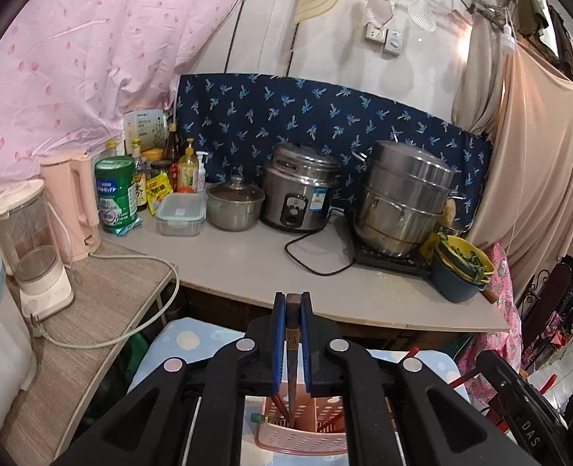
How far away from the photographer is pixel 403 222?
603 mm

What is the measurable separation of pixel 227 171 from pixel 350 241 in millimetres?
631

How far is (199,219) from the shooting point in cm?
62.5

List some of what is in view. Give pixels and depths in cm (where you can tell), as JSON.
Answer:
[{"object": "blue dotted cloth", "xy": [169, 349], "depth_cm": 36.9}, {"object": "steel steamer pot", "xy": [403, 203], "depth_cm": 58.9}, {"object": "pink kettle", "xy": [75, 203]}, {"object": "dark brown chopstick", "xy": [292, 357]}, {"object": "grey counter", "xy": [253, 264], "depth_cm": 59.9}, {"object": "blender", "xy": [30, 249]}]

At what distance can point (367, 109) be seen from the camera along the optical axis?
800mm

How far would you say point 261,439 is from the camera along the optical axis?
0.748 feet

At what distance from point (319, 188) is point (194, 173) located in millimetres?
468

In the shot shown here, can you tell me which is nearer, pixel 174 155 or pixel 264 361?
pixel 264 361

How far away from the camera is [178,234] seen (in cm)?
63.0

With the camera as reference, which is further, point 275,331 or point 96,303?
point 96,303

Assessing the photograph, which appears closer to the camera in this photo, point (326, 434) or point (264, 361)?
point (264, 361)

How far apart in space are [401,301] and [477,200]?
0.664 m

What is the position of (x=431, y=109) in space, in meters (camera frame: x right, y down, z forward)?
(0.681, -0.590, 0.850)

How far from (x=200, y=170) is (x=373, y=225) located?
0.670m

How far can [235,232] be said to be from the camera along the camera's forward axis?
72.3cm

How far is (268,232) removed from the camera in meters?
0.762

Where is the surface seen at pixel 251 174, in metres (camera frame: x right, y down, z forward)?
(-0.157, -0.256, 1.016)

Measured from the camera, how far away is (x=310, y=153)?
2.332ft
